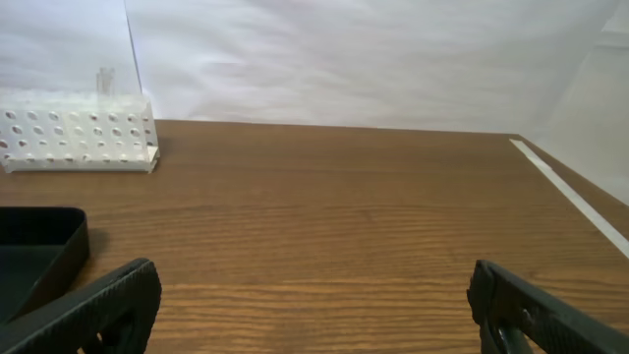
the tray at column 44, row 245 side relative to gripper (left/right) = left
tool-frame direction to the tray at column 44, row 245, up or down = down
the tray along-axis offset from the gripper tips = 6.7 inches
